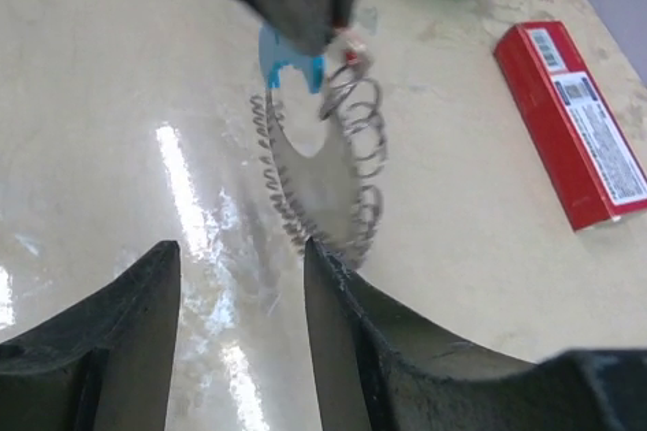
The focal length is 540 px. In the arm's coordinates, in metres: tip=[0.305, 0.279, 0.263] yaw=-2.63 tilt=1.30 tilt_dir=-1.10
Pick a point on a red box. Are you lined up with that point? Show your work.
Red box: pixel (597, 174)
Going straight down, the gripper lands at: (198, 353)
Error right in the picture ≈ 0.310 m
Error up in the picture ≈ 0.134 m
Picture right, in the arm's axes = (cos(yaw), sin(yaw)) = (cos(-2.63), sin(-2.63)) = (-0.872, -0.490)
Picture up, in the arm's axes = (-sin(yaw), cos(yaw)) = (0.490, -0.872)
Move = error right × picture right + error up × picture up = 0.310 × (-0.872, -0.490) + 0.134 × (0.490, -0.872) = (-0.205, -0.269) m
Target = tip + move = (0.305, 0.279) + (-0.205, -0.269) = (0.100, 0.010) m
Length of the move = √((-0.205)² + (-0.269)²) = 0.338 m
Lined up (within 0.02 m)? 0.338 ≥ 0.02, so no
